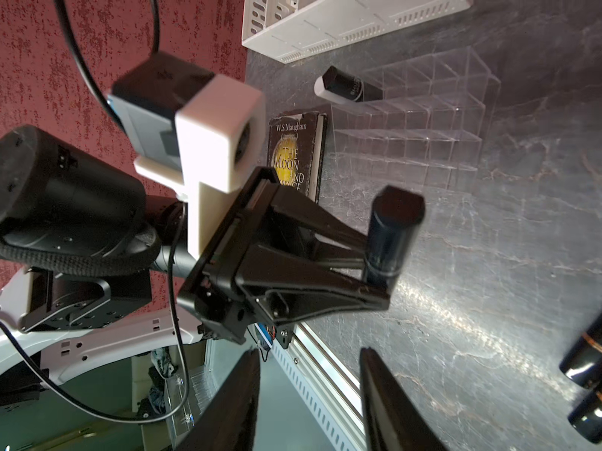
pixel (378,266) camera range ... 4.6 in
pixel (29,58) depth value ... 17.8 in
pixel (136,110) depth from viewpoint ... 3.3 in
